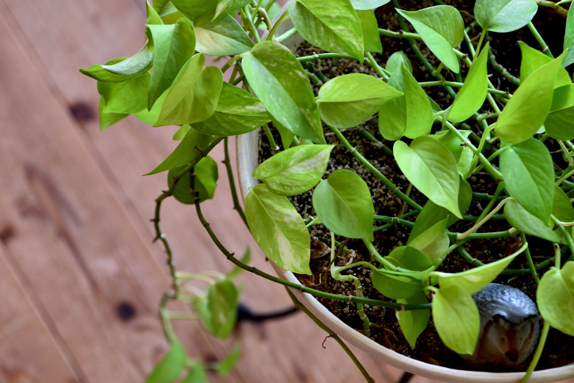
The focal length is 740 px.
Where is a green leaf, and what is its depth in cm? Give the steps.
Pixel: (283, 88)
Endpoints: (254, 45), (319, 142)
Size in pixels = √((319 − 254)² + (142 − 45)²) = 117 px
Real size ≈ 8.0 cm
Distance = focal length × real size / size in pixels = 740 × 8.0 / 117 = 50.6 cm
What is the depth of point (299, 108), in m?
0.511
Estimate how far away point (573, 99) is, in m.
0.526
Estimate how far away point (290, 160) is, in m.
0.538
